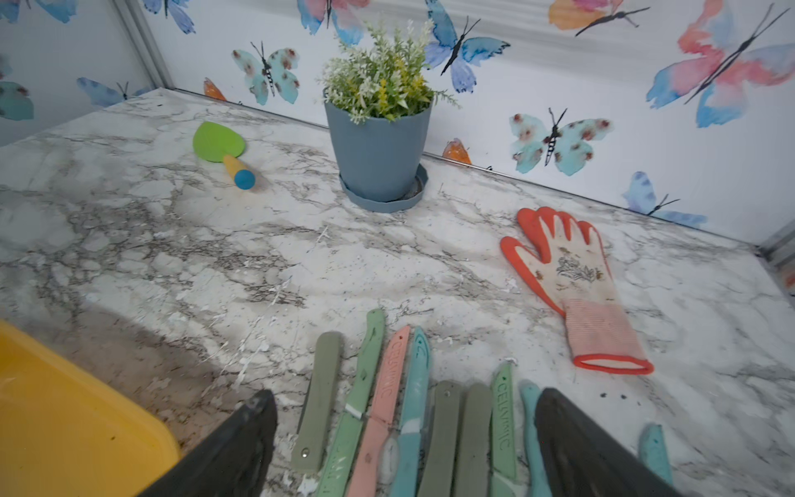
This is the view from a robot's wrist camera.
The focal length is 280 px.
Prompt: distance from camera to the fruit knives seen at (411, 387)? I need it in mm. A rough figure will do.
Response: around 243 millimetres

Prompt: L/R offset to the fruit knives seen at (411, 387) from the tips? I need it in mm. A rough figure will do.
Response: 9 millimetres to the right

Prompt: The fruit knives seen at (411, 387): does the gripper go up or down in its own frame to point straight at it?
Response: down

